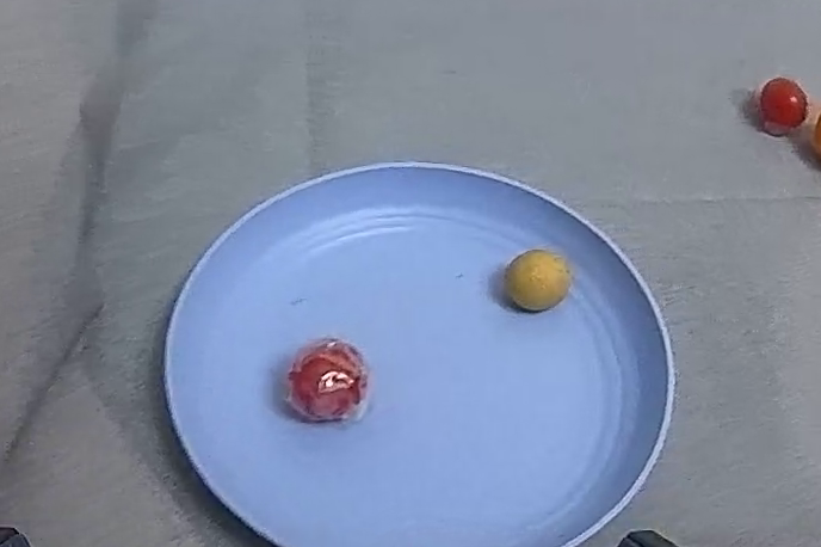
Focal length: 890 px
Q: If the image is given a quarter turn clockwise, would the yellow-green fruit at <536, 281> end up below or above the red tomato at <783, 102>?
A: Above
Q: Which side of the red tomato at <783, 102> needs a block so the yellow-green fruit at <536, 281> can't slide sideways into it, right or left, from the camera's view?
A: Left
